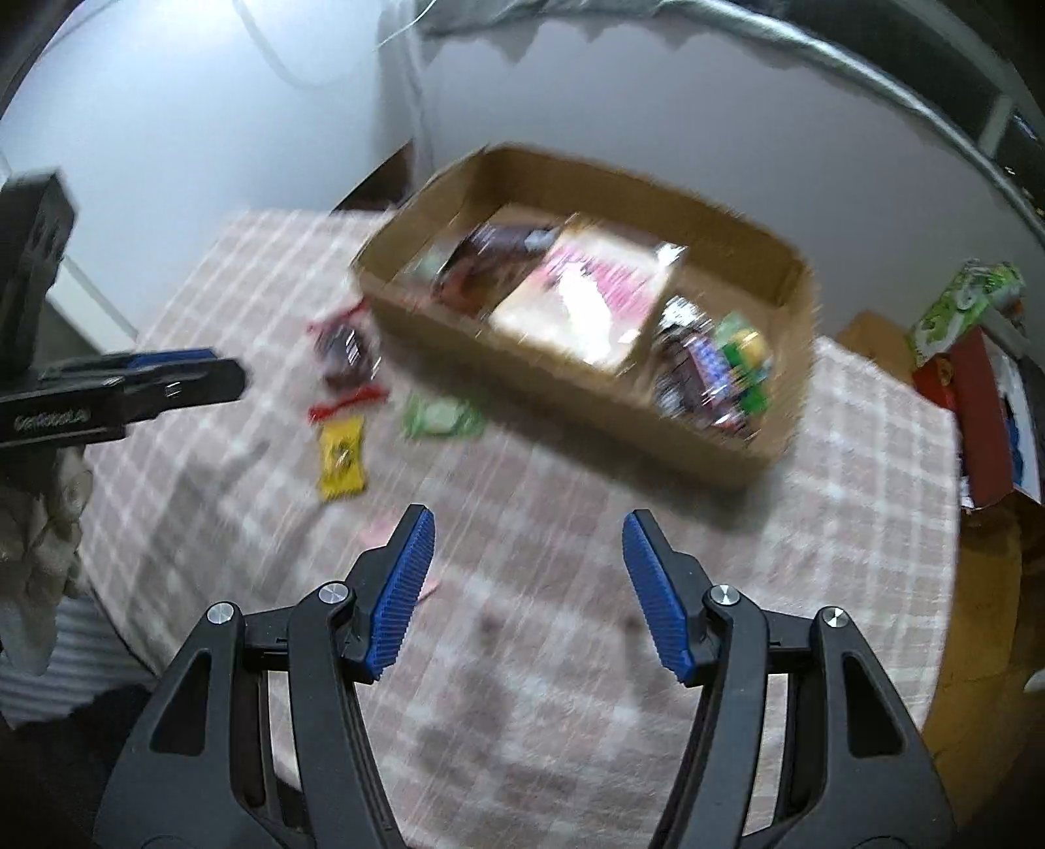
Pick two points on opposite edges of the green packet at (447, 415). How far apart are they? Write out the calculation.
Actual size ≈ 4.8 cm
Edge pixels: (403, 415), (482, 415)
Size in the image = 482 − 403 = 79 px
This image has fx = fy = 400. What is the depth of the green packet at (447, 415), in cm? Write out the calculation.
Distance = focal length × actual size ÷ size in the image = 400 × 4.8 ÷ 79 = 24.3 cm
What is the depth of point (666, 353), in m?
0.23
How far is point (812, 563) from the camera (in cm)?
18.3
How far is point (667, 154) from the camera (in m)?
0.53
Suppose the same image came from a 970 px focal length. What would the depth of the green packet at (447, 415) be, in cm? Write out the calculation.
Distance = focal length × actual size ÷ size in the image = 970 × 4.8 ÷ 79 = 58.9 cm
